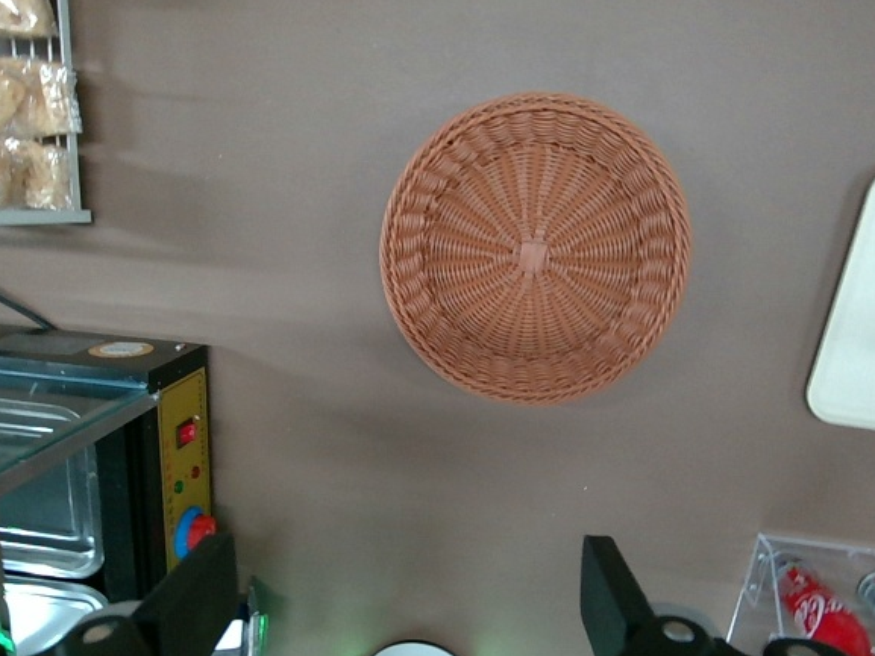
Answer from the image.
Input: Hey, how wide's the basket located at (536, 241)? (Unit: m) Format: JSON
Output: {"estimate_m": 0.289}
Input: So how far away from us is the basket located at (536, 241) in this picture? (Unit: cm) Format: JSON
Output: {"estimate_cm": 59.2}
